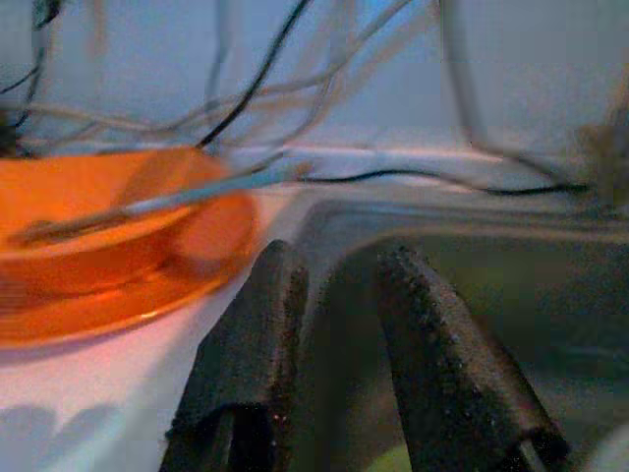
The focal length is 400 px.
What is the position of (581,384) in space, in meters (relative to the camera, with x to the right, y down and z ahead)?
(0.250, 0.145, 0.365)

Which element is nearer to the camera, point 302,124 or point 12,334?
point 12,334

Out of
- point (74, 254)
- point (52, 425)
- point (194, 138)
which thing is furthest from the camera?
point (194, 138)

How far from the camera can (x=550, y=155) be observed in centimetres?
38.3

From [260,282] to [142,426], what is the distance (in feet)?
0.45

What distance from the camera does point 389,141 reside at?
0.42m

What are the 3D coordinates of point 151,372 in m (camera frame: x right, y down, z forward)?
(-0.084, 0.073, 0.202)

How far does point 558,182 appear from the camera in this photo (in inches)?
15.21

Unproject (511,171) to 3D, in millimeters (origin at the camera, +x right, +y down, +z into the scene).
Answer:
(198, -59, 395)

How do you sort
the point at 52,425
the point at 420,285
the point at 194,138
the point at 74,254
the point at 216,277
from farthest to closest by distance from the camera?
the point at 194,138
the point at 216,277
the point at 74,254
the point at 52,425
the point at 420,285

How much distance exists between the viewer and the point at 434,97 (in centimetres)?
38.3

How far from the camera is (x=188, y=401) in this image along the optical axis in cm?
6.1

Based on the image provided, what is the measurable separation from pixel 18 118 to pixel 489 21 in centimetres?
54.7

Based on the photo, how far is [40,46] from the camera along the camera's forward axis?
449 millimetres

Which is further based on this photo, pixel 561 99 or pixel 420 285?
pixel 561 99

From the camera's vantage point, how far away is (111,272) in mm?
236

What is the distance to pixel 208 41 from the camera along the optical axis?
0.40m

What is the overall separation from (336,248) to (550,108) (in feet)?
0.79

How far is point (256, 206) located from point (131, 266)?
0.12 meters

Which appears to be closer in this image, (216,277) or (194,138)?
(216,277)

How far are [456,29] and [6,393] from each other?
0.41 m

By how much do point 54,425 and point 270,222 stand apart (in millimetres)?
224

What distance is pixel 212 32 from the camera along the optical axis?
391 mm
